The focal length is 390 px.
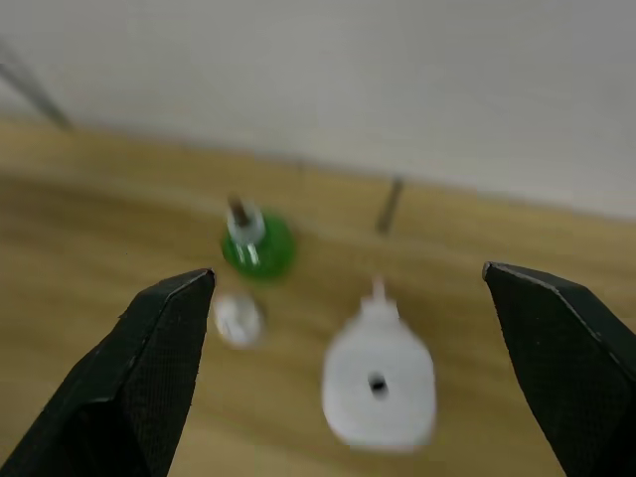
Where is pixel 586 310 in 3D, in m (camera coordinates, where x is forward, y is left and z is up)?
(0.069, -0.048, -0.013)

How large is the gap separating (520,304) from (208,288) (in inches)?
2.85

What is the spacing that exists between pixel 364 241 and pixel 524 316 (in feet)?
0.647

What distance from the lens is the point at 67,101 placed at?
1.039 ft

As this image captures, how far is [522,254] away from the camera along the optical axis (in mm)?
266

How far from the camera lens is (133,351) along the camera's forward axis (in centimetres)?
6.2

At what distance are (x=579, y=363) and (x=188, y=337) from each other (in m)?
0.074

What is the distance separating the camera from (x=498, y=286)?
95mm

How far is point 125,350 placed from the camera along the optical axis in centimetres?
6.2

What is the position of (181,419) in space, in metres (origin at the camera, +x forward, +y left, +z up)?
(0.073, 0.026, -0.035)

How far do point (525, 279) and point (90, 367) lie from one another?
3.34 inches

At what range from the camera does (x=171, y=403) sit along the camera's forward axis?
6.9 centimetres

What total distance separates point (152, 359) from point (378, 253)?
220mm

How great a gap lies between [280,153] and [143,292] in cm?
23.3

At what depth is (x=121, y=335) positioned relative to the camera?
0.066 metres

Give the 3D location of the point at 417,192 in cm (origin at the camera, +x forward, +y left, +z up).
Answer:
(29.8, -7.7, 3.5)

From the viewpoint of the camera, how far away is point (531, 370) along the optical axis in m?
0.080

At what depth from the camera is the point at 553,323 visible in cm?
7.4
